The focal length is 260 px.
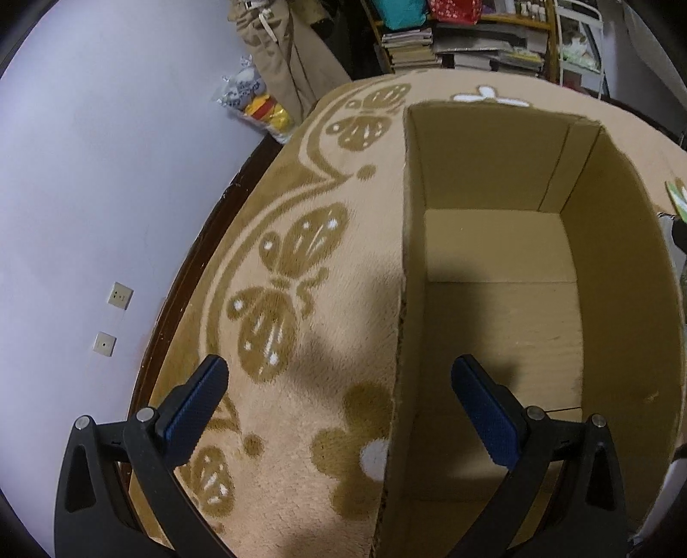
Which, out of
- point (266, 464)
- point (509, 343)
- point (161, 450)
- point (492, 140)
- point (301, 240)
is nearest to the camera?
point (161, 450)

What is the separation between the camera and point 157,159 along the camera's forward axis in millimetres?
724

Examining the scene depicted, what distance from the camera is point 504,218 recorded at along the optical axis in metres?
0.19

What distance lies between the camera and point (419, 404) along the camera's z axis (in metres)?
0.16

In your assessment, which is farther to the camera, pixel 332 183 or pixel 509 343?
pixel 332 183

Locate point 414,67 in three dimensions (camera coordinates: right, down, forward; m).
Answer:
(0.289, -0.817, 0.740)

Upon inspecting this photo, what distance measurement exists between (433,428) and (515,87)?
451 mm

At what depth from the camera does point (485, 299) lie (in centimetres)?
17.6

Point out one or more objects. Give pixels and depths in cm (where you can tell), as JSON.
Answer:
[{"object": "rug", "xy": [301, 301], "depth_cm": 24.6}, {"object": "cardboard box", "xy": [618, 266]}]

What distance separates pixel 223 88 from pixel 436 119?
3.487 feet

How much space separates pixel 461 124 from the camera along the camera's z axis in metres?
0.13

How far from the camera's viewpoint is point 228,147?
0.96m

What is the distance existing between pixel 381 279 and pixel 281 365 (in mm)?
117

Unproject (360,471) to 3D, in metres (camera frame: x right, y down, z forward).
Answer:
(0.016, 0.143, 0.161)

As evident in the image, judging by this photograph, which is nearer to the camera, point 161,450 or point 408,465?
point 161,450

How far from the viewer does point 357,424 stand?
177mm

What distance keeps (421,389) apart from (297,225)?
212 millimetres

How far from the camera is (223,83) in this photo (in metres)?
0.78
